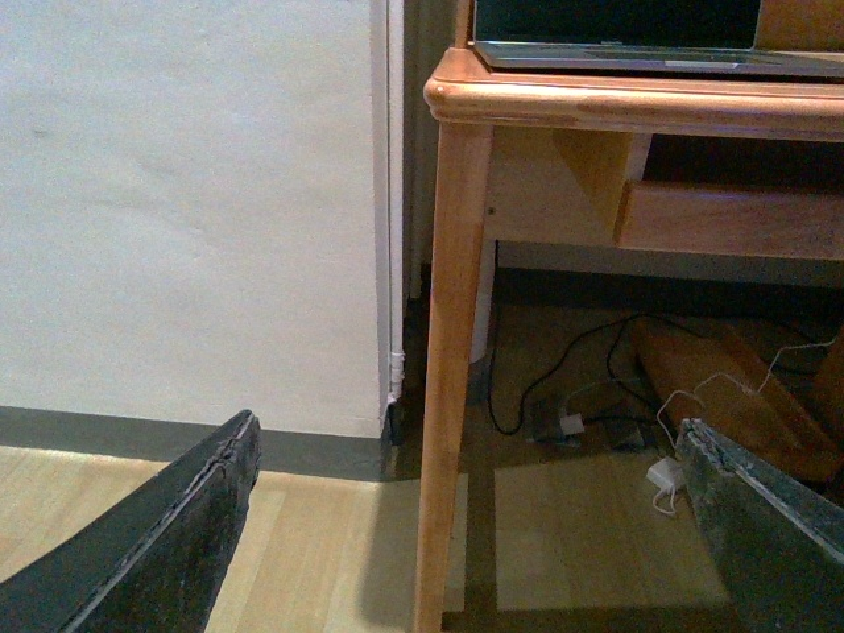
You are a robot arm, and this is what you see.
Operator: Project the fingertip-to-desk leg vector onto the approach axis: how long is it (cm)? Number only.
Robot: 30.9
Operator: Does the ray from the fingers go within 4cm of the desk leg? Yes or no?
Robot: Yes.
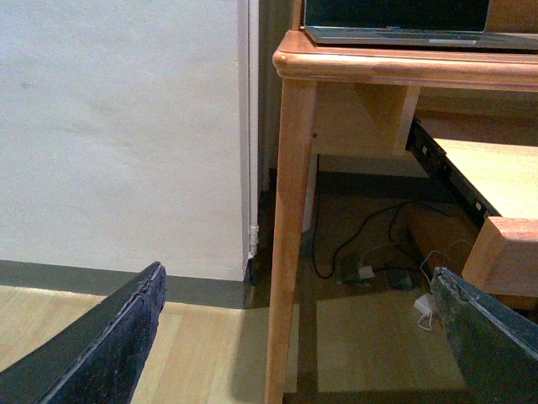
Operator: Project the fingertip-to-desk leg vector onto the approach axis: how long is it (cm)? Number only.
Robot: 30.2
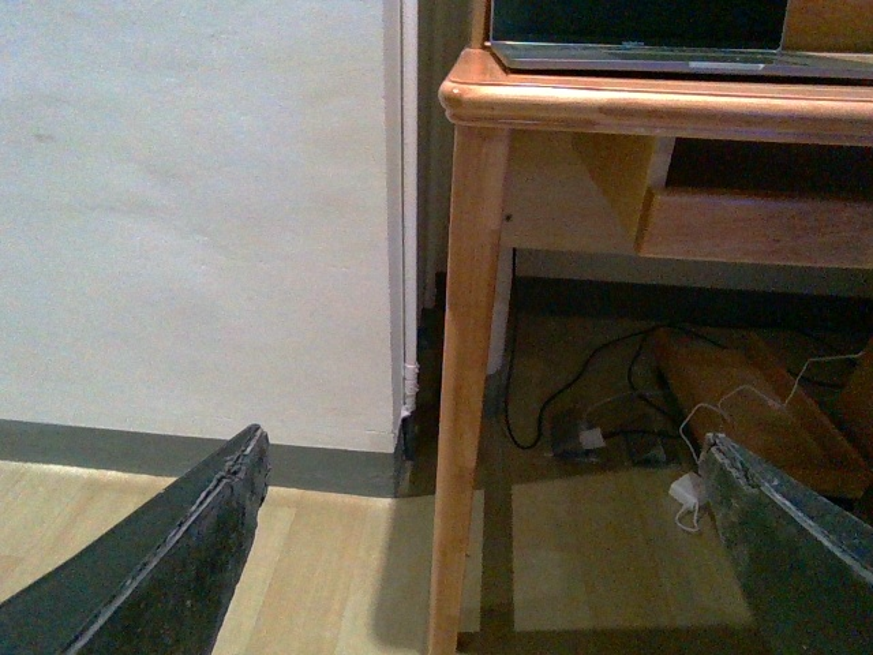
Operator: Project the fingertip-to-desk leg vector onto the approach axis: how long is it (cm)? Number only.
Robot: 30.9
